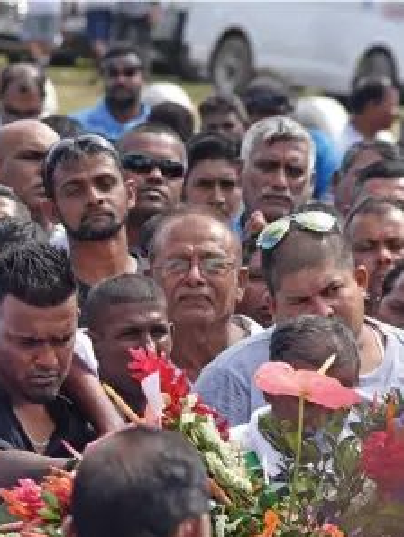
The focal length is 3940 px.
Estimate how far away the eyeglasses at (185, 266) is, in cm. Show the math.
Endpoints: (162, 267), (233, 267)
Actual size ≈ 23.5 cm
Size in pixels = 233 - 162 = 71 px
Depth = focal length * actual size / size in pixels = 3940 * 23.5 / 71 = 1304.1 cm
